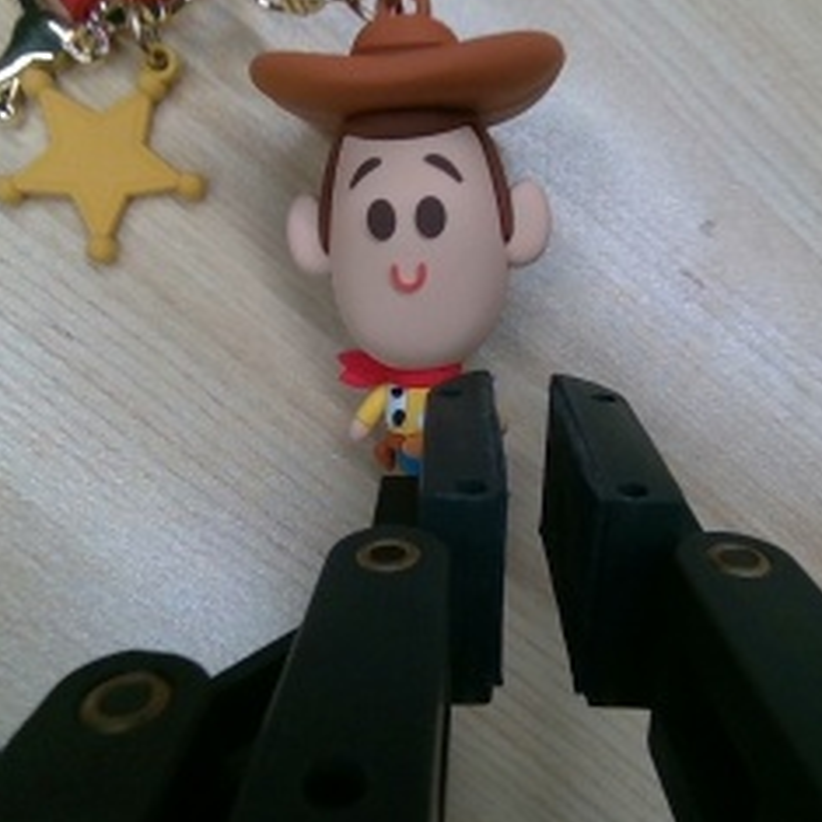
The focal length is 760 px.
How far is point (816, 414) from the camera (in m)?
0.128
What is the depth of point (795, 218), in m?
0.129
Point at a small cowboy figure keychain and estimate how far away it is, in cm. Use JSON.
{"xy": [417, 229], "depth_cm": 8.3}
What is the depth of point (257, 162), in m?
0.118
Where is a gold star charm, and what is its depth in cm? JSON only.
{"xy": [99, 166], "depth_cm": 11.2}
